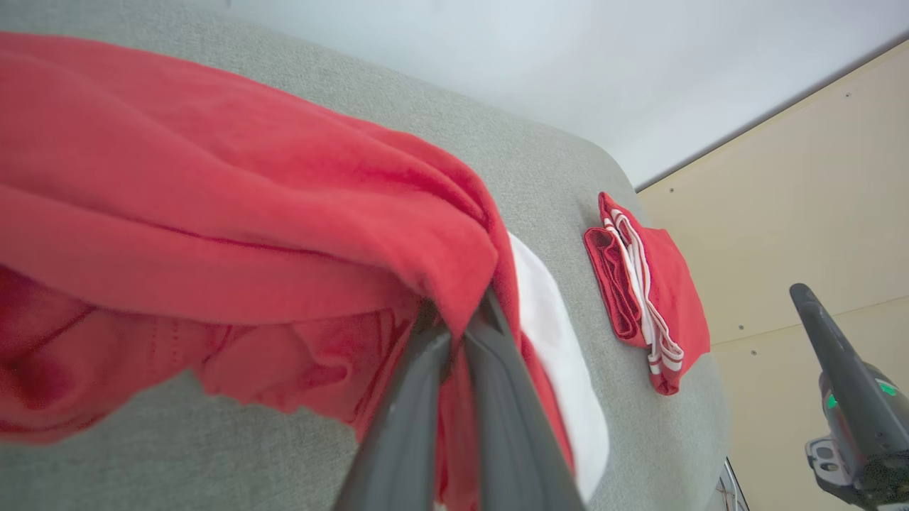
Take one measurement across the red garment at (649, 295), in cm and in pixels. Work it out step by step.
True size ≈ 16.8 cm
Edges: (613, 201), (680, 376)
Size in the image = √((680 - 613)² + (376 - 201)²) = 187 px
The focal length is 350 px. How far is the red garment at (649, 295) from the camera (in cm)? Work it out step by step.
Distance = focal length · true size / size in the image = 350 · 16.8 / 187 = 31.4 cm
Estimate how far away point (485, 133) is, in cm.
32.9
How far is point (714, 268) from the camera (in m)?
1.053
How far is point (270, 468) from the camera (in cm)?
12.2
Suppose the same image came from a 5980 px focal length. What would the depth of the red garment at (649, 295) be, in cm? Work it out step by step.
Distance = focal length · true size / size in the image = 5980 · 16.8 / 187 = 537.2 cm
